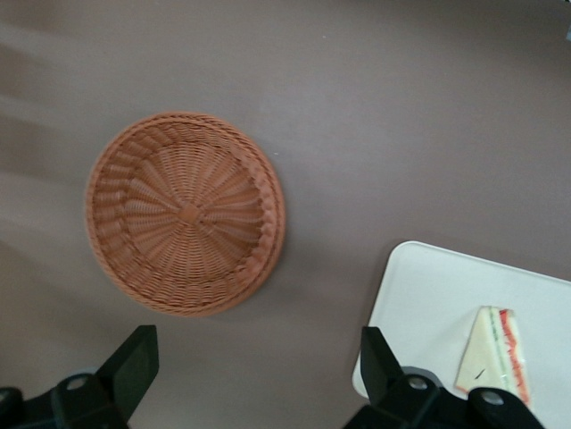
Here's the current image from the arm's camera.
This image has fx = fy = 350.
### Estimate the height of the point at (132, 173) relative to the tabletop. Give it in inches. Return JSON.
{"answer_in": 0.8}

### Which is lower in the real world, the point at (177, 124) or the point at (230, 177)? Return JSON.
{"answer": "point at (230, 177)"}

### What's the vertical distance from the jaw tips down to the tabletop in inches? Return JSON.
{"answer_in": 14.9}

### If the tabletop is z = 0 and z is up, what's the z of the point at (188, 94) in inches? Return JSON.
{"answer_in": 0.0}

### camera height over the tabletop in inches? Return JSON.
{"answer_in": 21.0}

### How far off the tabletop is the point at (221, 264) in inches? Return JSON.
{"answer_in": 0.6}

